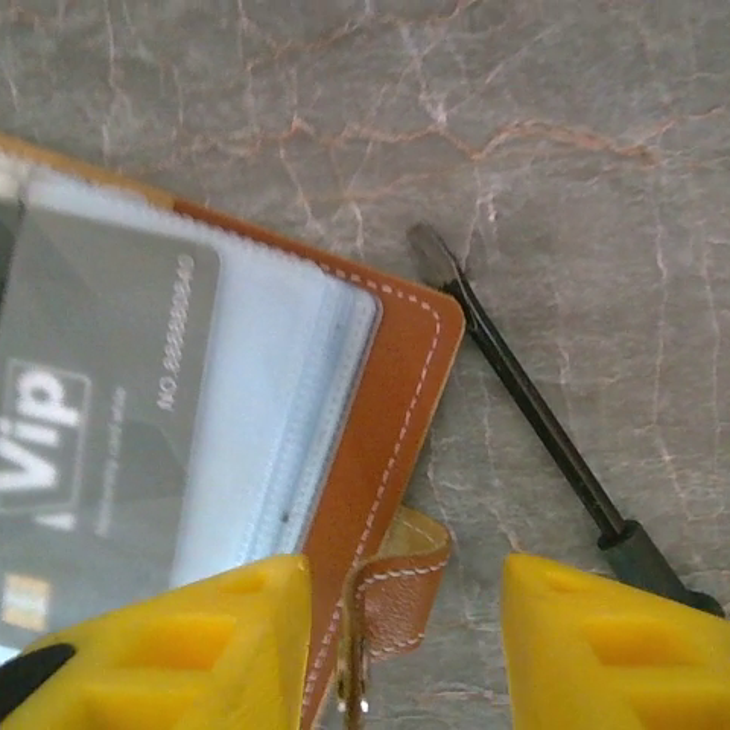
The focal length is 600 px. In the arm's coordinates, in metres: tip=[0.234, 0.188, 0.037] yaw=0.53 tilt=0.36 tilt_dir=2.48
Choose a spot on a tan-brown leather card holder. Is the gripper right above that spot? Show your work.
Tan-brown leather card holder: pixel (377, 554)
Where the gripper would land: (420, 542)
Error right in the image ≈ -0.007 m
Error up in the image ≈ -0.002 m
Image right, in the arm's axes = (cos(yaw), sin(yaw)) = (cos(0.53), sin(0.53)) = (0.863, 0.506)
Image up, in the arm's axes = (-sin(yaw), cos(yaw)) = (-0.506, 0.863)
Move = error right * image right + error up * image up = -0.007 * (0.863, 0.506) + (-0.002) * (-0.506, 0.863) = (-0.005, -0.005) m
New position = tip + move = (0.234, 0.188) + (-0.005, -0.005) = (0.229, 0.183) m
Length of the move = sqrt((-0.005)^2 + (-0.005)^2) = 0.007 m
Lined up (within 0.02 m)? 0.007 < 0.02, so yes
